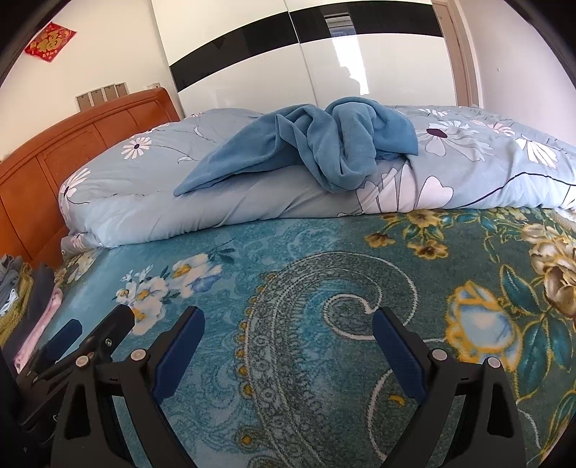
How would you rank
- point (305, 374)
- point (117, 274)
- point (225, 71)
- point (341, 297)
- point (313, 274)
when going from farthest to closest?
point (225, 71), point (117, 274), point (313, 274), point (341, 297), point (305, 374)

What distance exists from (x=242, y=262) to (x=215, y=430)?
184mm

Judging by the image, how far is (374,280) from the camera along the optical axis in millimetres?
183

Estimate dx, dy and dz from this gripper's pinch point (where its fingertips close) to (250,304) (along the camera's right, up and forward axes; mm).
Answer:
(-36, -18, 73)

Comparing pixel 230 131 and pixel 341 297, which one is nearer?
pixel 341 297

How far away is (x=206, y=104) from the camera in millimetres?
1424

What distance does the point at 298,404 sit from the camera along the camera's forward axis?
0.119 metres

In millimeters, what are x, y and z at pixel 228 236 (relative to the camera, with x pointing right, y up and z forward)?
(-86, 15, 317)

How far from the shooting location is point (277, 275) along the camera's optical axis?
0.224 metres

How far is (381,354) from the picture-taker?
5.14 inches

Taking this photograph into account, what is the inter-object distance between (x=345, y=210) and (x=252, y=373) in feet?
0.685

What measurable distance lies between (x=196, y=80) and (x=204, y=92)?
0.149 m

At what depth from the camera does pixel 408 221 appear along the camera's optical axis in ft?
0.746

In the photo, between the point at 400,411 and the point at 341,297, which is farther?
the point at 341,297

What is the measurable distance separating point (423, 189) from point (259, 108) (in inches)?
60.95

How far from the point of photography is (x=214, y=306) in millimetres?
214

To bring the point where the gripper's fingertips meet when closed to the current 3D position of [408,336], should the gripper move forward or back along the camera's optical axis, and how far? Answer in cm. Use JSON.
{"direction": "back", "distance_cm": 5.1}

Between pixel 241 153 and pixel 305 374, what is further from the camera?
pixel 241 153

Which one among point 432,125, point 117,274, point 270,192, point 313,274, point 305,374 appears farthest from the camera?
point 432,125

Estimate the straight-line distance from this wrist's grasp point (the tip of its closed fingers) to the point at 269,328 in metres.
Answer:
0.059

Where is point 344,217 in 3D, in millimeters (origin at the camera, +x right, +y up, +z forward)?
(72, 37, 271)

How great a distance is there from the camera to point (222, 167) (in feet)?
1.073

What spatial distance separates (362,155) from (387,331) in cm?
18.5

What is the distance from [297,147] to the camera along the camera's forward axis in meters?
0.257

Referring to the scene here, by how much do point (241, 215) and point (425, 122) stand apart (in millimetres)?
579

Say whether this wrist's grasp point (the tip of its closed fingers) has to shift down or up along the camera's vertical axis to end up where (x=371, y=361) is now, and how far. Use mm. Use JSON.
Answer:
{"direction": "down", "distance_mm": 42}

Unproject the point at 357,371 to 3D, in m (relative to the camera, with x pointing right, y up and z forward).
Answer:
(0.047, -0.084, 0.126)
